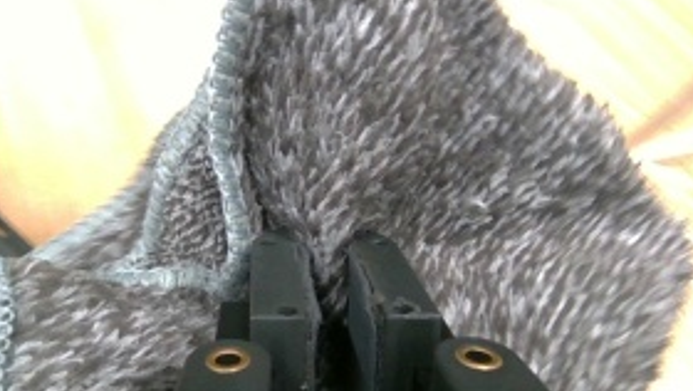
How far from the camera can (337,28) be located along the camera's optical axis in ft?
0.334

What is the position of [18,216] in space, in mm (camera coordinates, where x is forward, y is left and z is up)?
(258, 169, -10)

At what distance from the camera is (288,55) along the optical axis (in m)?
0.101

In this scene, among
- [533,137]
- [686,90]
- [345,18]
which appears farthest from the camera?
[686,90]

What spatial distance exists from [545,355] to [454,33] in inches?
2.91

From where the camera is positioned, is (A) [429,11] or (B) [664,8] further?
(B) [664,8]

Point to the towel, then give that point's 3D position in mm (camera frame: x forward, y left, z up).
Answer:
(444, 171), at (124, -21, 5)

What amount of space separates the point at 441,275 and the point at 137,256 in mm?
70

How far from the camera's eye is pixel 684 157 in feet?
1.018

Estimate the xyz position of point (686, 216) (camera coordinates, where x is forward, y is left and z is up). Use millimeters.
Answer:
(292, -168, -11)

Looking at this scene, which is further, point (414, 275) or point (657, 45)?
point (657, 45)

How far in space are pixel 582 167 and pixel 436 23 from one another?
0.165ft

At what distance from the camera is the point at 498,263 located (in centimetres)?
13.4

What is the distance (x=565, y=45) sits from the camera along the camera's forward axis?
0.344 metres

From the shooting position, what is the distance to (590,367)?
5.11 inches

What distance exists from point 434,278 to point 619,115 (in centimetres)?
24.2

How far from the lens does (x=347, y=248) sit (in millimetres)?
104

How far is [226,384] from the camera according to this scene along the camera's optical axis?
62 millimetres
